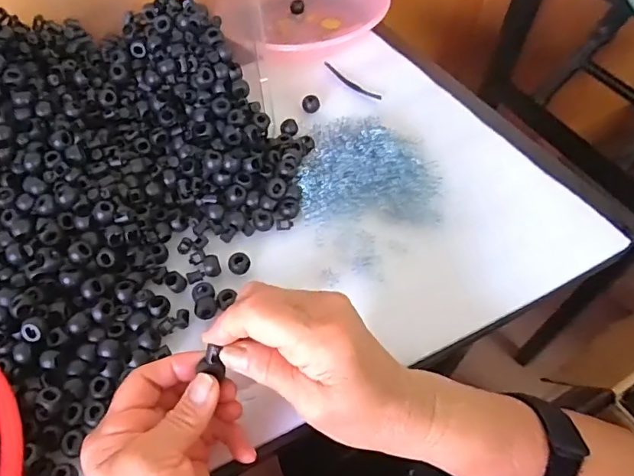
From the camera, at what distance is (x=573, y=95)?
1261 millimetres

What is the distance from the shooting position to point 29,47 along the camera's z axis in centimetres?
42.1

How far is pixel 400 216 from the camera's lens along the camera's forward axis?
1.377 ft

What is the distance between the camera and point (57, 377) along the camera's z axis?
0.32 meters

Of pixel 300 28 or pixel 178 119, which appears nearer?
pixel 178 119

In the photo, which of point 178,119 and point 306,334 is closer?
point 306,334

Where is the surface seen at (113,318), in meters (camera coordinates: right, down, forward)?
(-0.153, 0.061, 0.348)

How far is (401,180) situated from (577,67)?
51.9 centimetres

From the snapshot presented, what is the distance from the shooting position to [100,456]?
24.7 cm

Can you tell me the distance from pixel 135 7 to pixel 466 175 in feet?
1.18

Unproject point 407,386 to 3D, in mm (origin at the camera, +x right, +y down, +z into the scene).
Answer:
(49, 85, 282)

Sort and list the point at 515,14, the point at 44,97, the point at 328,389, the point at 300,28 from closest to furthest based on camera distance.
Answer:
the point at 328,389 < the point at 44,97 < the point at 300,28 < the point at 515,14

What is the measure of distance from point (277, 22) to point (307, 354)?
480mm

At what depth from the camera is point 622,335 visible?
0.68 meters

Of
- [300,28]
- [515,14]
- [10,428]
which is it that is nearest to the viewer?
[10,428]

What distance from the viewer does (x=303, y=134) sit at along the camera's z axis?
479 millimetres

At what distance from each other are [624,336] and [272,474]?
485 millimetres

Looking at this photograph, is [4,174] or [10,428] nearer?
[10,428]

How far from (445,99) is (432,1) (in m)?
0.34

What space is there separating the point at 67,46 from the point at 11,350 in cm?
28.9

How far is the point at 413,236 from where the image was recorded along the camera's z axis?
1.346ft

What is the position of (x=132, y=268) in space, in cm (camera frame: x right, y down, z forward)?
(-14.8, 2.5, 37.5)

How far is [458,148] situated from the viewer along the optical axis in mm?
499
